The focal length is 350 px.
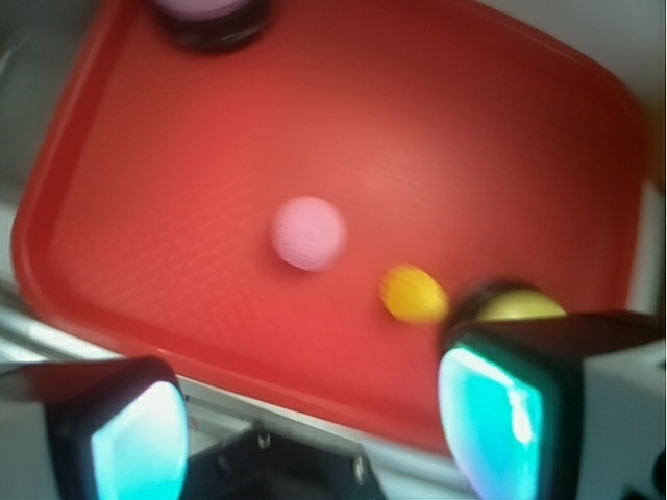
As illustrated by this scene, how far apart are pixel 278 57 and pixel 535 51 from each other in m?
0.21

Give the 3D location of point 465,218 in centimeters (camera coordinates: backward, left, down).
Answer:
(-25.1, -10.9, -2.7)

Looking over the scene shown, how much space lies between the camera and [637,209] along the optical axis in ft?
0.85

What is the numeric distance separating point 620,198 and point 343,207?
0.770 ft

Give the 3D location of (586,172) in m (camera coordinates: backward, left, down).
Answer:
(-0.263, -0.219, -0.067)

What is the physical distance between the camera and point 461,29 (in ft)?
0.86

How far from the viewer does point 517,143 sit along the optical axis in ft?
0.85

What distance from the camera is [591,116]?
268 millimetres

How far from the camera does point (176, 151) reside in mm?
235

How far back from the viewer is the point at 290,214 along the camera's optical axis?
0.21 metres

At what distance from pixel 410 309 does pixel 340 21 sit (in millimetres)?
219

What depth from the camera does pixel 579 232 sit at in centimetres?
25.9

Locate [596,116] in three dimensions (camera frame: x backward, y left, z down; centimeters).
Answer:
(-26.8, -23.7, -11.8)

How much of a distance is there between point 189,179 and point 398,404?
21.2cm

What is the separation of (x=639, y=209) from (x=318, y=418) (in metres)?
0.30

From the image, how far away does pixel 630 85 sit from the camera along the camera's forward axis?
10.58 inches

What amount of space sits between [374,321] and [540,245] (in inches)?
5.58

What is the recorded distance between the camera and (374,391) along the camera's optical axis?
0.23 metres
